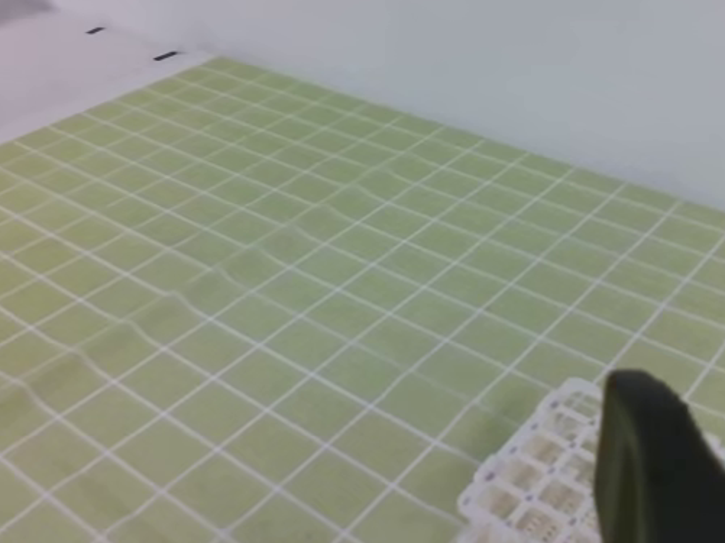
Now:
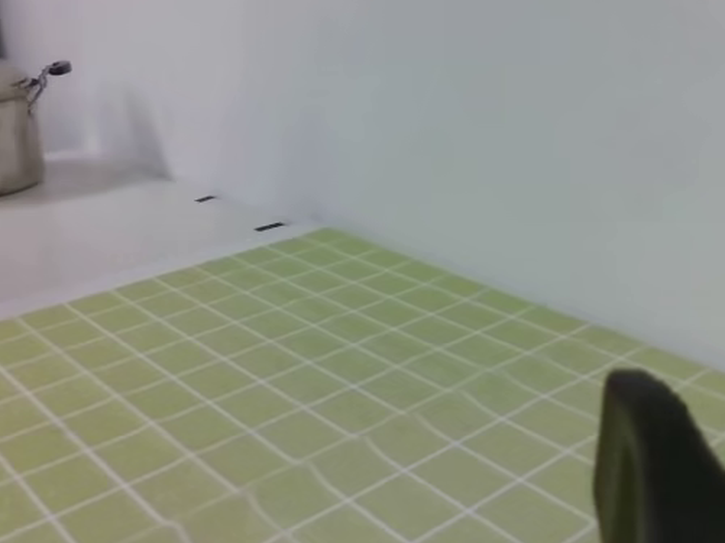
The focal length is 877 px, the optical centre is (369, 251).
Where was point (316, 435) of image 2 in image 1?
[257, 227]
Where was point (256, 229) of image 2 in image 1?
[155, 59]
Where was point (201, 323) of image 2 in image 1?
[139, 149]
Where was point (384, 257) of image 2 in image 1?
[276, 80]
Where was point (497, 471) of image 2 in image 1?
[390, 239]
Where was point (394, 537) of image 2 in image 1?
[328, 287]
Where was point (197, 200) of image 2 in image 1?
[87, 32]
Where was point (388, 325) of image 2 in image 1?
[292, 139]
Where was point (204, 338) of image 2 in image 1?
[146, 161]
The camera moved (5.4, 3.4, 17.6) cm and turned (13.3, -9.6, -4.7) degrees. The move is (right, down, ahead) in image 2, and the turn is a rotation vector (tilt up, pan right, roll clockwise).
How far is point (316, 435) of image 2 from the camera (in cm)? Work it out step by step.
In image 1: (257, 227)
Lens distortion: small
Corrected for the turn = (257, 227) rotated by (-13.3, 9.6, 4.7) degrees = (398, 430)
Parallax in x = 398 − 316 = 82 px
Pixels from centre = 398 − 369 = 29 px
Depth = (focal length × move right − pixels from centre × move ahead) ÷ parallax = (877 × 5.4 − 29 × 17.6) ÷ 82 = (4735.8 − 510.4) ÷ 82 = 4225.4 ÷ 82 = 51.5 cm
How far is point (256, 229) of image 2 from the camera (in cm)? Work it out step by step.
In image 1: (155, 59)
Lens distortion: small
Corrected for the turn = (155, 59) rotated by (-13.3, 9.6, 4.7) degrees = (317, 258)
Parallax in x = 317 − 256 = 61 px
Pixels from centre = 317 − 369 = -52 px
Depth = (focal length × move right − pixels from centre × move ahead) ÷ parallax = (877 × 5.4 − (-52) × 17.6) ÷ 61 = (4735.8 − (-915.2)) ÷ 61 = 5651 ÷ 61 = 92.6 cm
